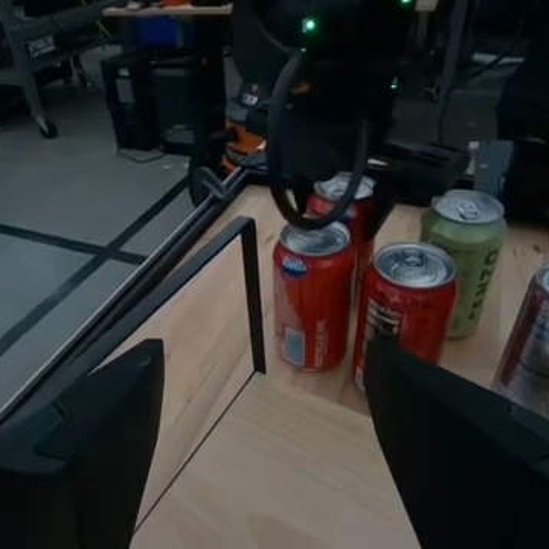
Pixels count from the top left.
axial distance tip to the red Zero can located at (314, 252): 10.1 inches
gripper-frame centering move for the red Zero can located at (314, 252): 2.2 inches right, then 2.0 inches down
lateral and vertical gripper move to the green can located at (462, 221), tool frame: 6.9 inches right, then 1.3 inches down
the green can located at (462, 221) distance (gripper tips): 13.0 inches
